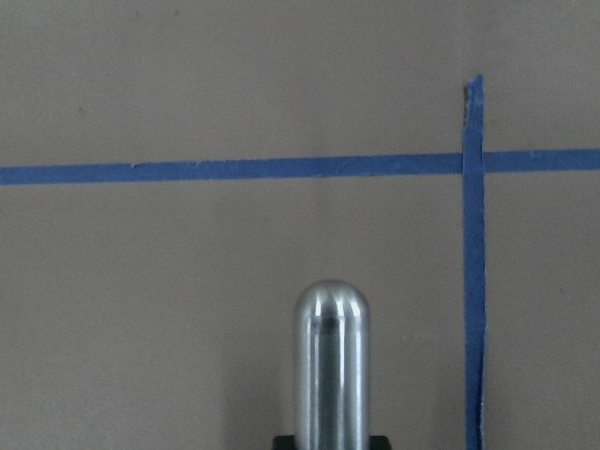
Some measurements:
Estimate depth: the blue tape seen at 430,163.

Looks like 205mm.

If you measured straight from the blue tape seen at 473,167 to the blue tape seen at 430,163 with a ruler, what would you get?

I get 20mm.

